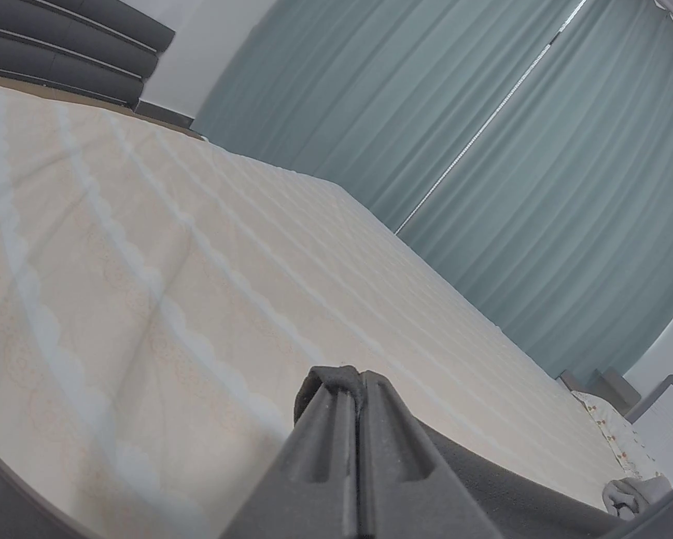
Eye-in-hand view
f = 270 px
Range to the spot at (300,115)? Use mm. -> 1405mm
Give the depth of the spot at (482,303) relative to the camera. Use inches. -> 51in
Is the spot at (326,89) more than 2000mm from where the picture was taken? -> Nope
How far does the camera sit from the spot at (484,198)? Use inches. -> 47in
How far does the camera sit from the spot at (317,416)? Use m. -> 0.07m
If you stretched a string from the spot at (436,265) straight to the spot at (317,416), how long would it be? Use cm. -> 135cm
